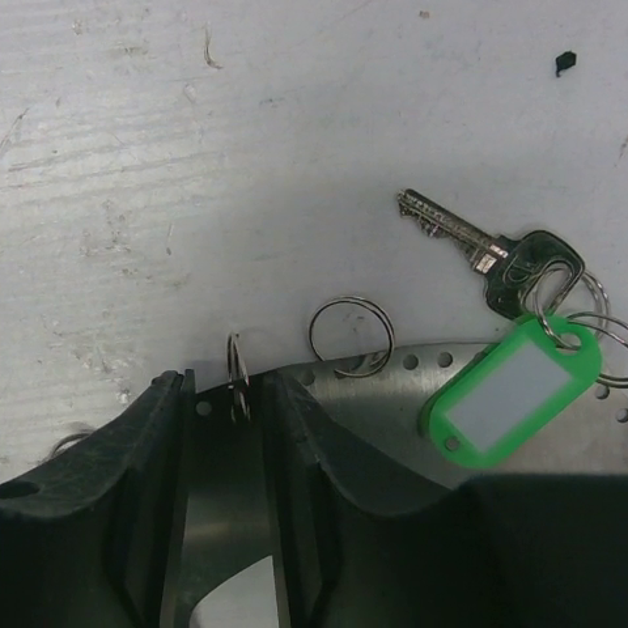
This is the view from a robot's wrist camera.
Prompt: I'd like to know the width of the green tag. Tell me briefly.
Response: Roughly 22 millimeters.

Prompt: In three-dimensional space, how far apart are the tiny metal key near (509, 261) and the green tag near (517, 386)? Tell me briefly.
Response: 33 millimeters

